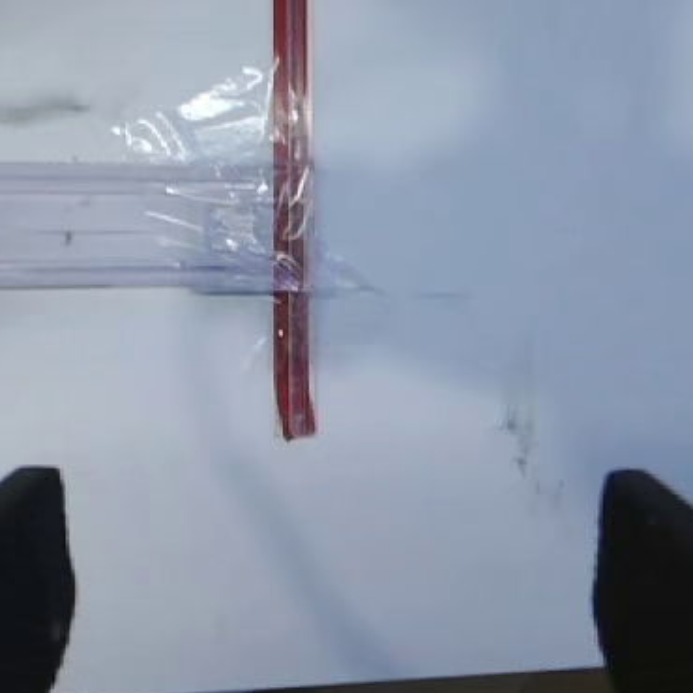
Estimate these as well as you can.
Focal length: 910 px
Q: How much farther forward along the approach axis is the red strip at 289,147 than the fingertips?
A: approximately 17.4cm
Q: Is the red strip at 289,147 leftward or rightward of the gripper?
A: left
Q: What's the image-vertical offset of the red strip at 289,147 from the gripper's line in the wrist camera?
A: up 1.2cm
